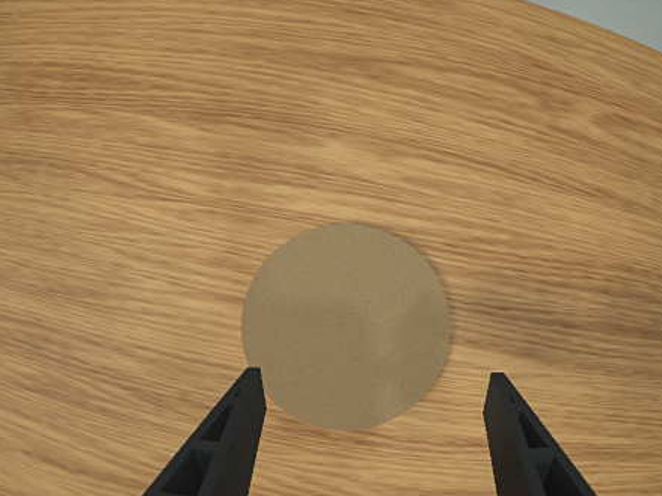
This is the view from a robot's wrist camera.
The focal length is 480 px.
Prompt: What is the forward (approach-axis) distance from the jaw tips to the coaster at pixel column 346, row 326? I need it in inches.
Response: 3.3 inches

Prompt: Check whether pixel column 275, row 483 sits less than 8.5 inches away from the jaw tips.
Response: Yes

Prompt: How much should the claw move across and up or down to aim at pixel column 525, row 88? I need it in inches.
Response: 3.1 inches to the right; 2.9 inches up

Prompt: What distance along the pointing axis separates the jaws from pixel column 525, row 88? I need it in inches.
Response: 6.0 inches

